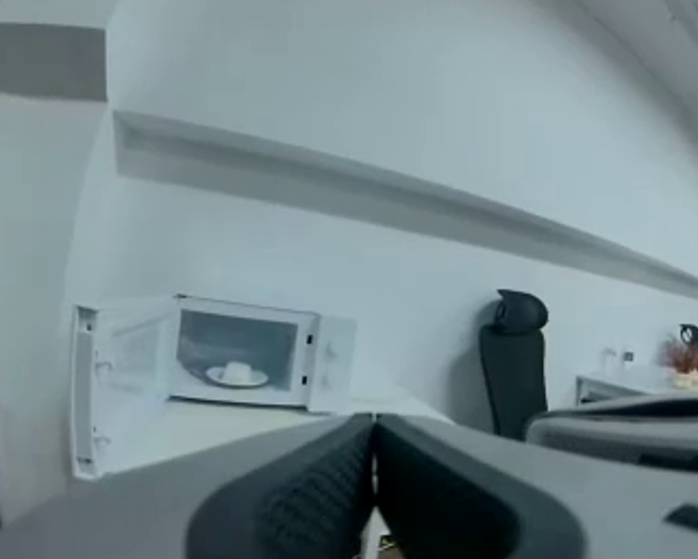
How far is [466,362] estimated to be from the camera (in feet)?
4.17

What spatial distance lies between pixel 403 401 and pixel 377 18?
1369 mm

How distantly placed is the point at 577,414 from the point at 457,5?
166.0 cm

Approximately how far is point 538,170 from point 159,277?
149.5 centimetres

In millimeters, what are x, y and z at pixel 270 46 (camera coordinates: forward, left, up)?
(887, 262, 730)

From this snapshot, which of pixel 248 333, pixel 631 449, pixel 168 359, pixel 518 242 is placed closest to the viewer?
pixel 631 449

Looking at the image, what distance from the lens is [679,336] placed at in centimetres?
192.9

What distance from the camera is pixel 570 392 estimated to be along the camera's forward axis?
1.48m

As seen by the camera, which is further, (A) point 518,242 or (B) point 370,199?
(A) point 518,242

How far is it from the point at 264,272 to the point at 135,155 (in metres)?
0.57

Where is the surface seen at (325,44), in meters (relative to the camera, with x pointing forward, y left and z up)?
(0.939, 0.094, 0.779)

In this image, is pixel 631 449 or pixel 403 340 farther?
pixel 403 340

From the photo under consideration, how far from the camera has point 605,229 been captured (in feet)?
4.52

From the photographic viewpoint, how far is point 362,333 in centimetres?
114.5

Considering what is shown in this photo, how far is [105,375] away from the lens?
405 mm

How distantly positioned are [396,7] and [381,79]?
37.8 centimetres

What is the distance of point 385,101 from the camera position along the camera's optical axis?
1005 millimetres

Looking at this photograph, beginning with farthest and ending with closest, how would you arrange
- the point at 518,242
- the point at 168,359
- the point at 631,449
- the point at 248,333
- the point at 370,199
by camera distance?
the point at 518,242
the point at 370,199
the point at 248,333
the point at 168,359
the point at 631,449

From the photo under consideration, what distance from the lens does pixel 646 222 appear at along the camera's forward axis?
5.059 ft

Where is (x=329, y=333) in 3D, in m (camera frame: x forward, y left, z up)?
(0.786, 0.048, -0.131)

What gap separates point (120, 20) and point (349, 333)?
103.1 cm

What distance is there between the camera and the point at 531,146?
1216mm

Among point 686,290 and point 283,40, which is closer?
point 283,40
